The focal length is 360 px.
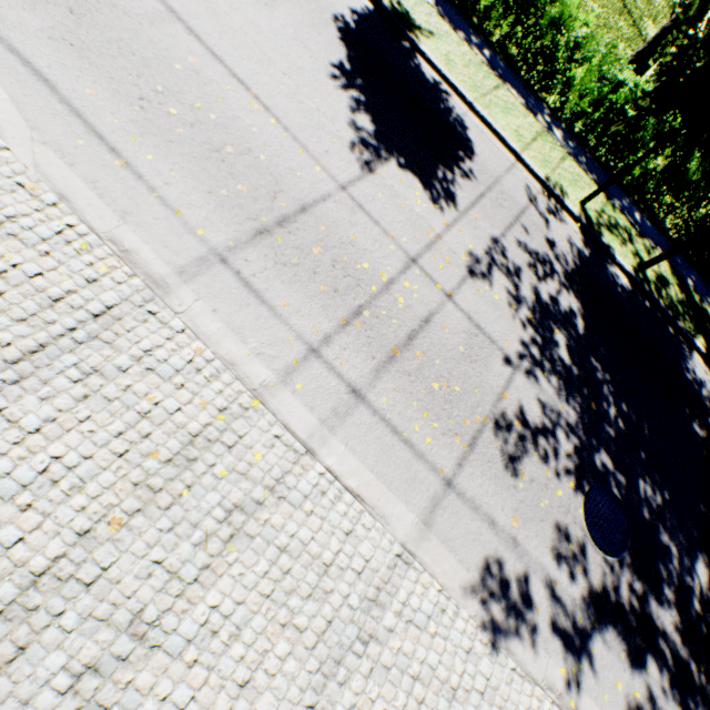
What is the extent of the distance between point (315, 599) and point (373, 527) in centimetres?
101

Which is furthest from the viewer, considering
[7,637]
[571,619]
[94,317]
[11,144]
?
[571,619]

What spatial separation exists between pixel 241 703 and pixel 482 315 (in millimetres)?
6224

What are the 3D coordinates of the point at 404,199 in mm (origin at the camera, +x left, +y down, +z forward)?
(-953, -3008, 6852)

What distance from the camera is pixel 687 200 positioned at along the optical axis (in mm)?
10828

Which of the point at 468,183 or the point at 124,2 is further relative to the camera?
the point at 468,183

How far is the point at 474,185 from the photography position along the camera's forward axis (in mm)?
7961

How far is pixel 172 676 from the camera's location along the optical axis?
3.27m

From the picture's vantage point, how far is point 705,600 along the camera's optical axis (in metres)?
6.36

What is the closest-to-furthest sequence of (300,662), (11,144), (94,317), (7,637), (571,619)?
(7,637) → (300,662) → (94,317) → (11,144) → (571,619)

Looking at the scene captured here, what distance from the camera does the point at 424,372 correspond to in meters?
5.62

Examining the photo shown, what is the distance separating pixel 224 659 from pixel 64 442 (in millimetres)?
2637

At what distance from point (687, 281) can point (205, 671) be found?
14.3m

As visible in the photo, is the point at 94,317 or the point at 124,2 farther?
the point at 124,2

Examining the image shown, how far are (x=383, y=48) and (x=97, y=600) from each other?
1126 centimetres

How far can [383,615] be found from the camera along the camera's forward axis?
4.12 metres

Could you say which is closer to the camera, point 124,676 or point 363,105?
point 124,676

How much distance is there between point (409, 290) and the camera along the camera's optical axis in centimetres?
609

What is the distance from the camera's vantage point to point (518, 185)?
28.7 ft

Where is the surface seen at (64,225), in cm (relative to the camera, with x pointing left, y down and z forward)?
(345, -154, 423)

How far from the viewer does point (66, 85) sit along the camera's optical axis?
4855 millimetres

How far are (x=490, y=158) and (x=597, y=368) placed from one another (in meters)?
5.53

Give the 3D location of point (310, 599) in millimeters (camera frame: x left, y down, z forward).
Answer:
(490, 2666, 3869)
